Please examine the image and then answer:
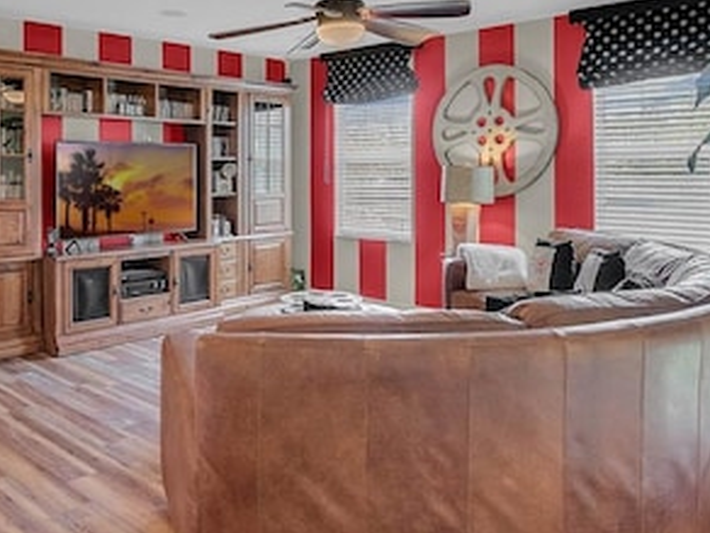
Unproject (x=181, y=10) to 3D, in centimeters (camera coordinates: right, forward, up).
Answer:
(-131, 501, 191)

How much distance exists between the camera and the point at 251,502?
1.87 meters

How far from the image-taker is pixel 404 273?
265 inches

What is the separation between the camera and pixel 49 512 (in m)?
2.77

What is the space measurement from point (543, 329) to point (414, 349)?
0.39 metres

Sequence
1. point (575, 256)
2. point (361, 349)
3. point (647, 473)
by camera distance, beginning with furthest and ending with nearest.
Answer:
point (575, 256) → point (647, 473) → point (361, 349)

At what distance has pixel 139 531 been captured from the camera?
2.67 metres

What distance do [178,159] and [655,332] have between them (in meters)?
4.64

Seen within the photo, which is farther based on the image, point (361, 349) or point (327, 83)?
point (327, 83)

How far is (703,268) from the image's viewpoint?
3389mm

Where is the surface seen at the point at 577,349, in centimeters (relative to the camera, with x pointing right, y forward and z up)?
(57, 199, -21)

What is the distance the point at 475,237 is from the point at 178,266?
2.54 m

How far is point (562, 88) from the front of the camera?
5648mm

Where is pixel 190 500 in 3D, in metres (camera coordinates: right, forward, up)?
(-0.48, 2.05, -0.66)

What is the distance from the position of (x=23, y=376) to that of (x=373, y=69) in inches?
160

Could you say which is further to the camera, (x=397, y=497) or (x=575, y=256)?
(x=575, y=256)

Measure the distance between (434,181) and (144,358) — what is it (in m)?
2.98

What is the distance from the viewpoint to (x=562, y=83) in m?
5.64

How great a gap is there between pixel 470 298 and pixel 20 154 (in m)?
3.50

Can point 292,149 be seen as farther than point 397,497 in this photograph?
Yes

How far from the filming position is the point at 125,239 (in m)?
5.79

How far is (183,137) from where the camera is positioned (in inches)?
252

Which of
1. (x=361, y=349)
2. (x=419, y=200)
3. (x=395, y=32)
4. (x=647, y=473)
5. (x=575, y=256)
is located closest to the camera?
(x=361, y=349)
